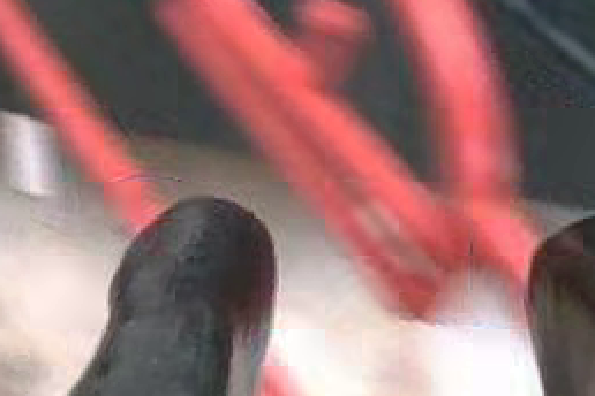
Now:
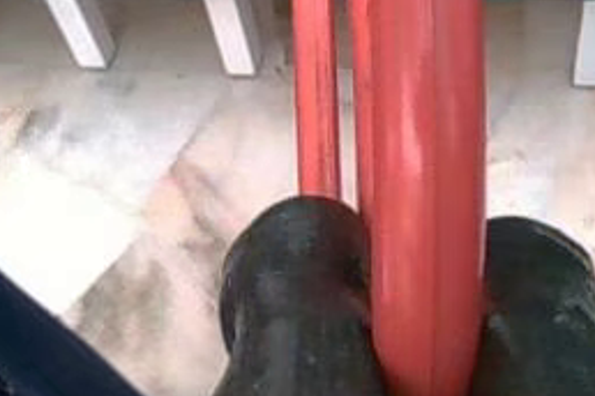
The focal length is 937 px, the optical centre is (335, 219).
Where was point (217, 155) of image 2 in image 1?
[1, 273]
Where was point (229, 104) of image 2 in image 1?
[18, 225]
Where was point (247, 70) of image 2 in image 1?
[43, 192]
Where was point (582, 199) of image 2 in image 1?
[354, 352]
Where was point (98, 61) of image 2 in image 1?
out of view
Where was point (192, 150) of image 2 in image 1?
out of view
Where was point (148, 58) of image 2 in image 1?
out of view
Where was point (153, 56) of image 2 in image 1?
out of view
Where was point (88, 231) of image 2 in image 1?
out of view
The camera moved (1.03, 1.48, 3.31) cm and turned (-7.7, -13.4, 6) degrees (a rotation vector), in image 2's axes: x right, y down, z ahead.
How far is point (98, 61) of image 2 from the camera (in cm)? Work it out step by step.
Same point in image 1: out of view, so can't triangulate
Estimated depth ≈ 116.5 cm
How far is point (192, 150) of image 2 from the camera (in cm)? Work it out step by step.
Same point in image 1: out of view, so can't triangulate
Estimated depth ≈ 107.8 cm
